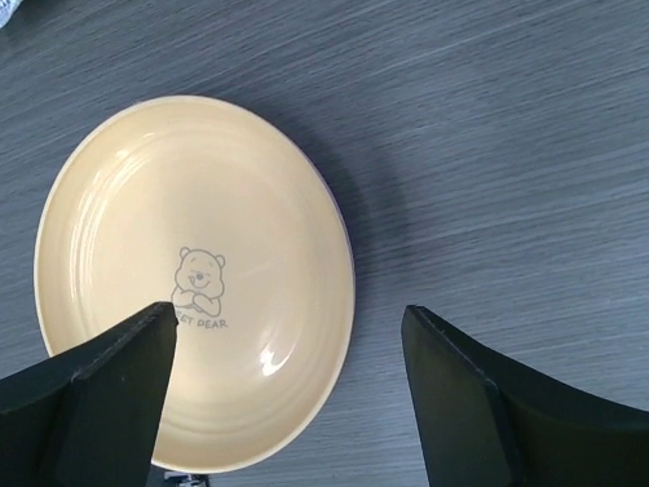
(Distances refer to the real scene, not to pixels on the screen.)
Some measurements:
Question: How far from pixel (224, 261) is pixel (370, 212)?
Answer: ~8.4 cm

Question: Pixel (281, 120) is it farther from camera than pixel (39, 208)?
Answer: Nope

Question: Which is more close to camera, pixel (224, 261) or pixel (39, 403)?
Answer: Pixel (39, 403)

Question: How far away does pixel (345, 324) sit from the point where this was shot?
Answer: ~23.9 cm

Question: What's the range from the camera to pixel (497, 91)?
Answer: ~24.7 cm

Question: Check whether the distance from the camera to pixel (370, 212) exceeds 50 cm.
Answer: Nope

